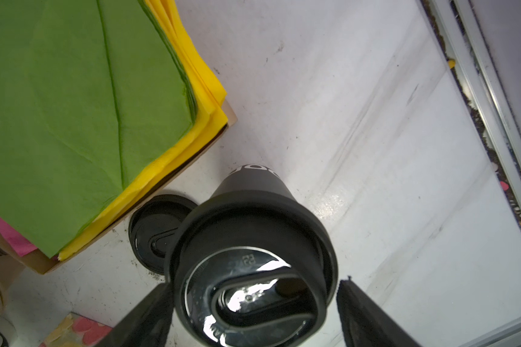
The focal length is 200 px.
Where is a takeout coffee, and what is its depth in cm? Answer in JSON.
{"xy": [250, 273], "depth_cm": 8.5}
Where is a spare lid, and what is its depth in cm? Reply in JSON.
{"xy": [155, 232], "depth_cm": 20.6}
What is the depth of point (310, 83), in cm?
17.9
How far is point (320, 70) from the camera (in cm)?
17.6
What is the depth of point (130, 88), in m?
0.138
